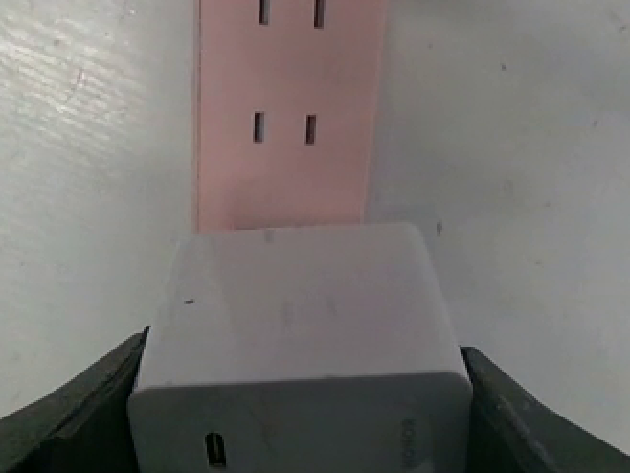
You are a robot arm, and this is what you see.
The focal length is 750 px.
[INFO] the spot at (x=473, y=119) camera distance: 21.7 cm.
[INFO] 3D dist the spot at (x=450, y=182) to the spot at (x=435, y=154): 1.0 cm.
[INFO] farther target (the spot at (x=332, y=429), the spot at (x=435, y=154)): The spot at (x=435, y=154).
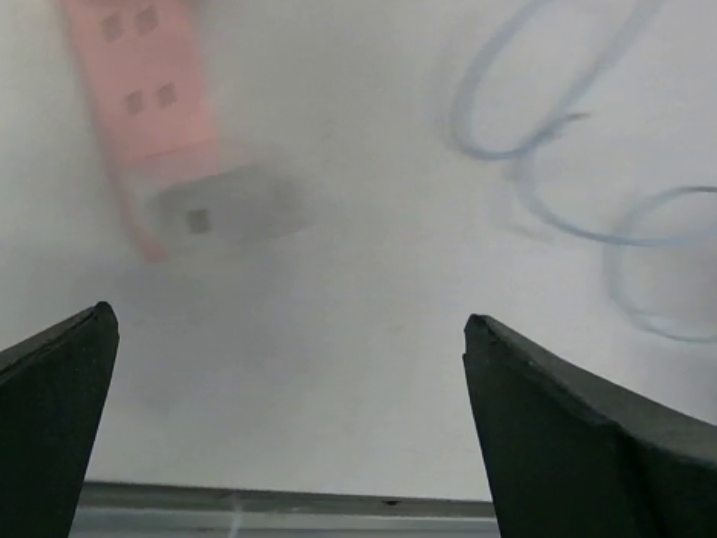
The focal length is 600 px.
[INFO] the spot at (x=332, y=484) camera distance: 36.6 cm.
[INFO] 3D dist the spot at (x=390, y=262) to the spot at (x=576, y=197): 13.4 cm.
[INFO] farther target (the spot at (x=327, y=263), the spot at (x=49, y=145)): The spot at (x=327, y=263).
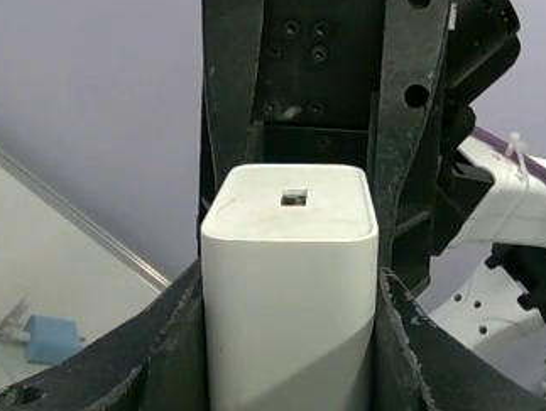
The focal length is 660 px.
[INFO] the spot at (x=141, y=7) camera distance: 82.8 cm.
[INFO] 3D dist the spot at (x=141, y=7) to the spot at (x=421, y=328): 79.4 cm.
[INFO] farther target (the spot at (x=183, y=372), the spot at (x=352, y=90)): The spot at (x=352, y=90).
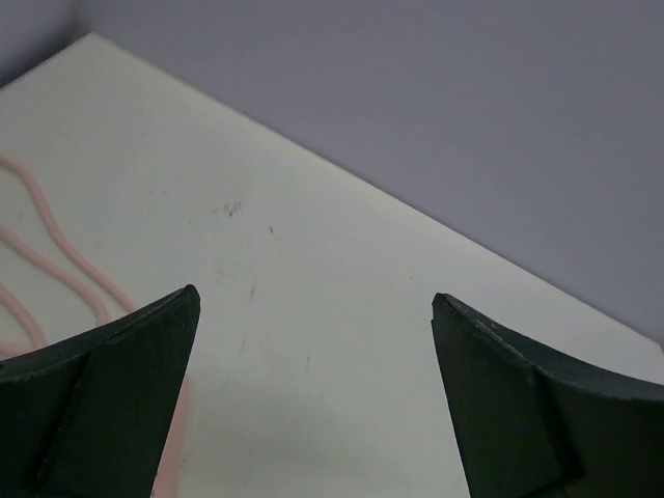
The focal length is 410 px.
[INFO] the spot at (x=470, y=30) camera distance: 43.9 cm.
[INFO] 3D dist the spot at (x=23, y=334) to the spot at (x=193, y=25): 38.0 cm.
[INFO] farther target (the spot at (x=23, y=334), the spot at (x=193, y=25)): The spot at (x=193, y=25).
